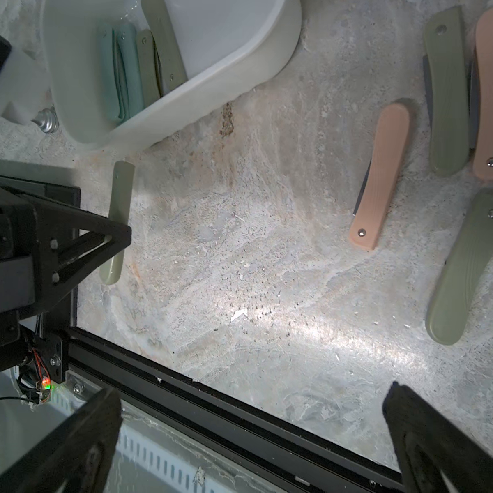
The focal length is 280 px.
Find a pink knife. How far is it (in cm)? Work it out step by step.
Position in the image: (381, 179)
Edge pixels: (368, 170), (397, 178)
Size in pixels = √((397 - 368)² + (178 - 170)²) = 30 px
Real size ≈ 2.1 cm
Depth = focal length · real size / size in pixels = 280 · 2.1 / 30 = 19.6 cm
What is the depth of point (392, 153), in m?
0.20
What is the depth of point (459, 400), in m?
0.20
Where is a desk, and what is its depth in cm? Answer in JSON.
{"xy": [390, 300], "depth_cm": 21.5}
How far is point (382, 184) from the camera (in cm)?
20.7
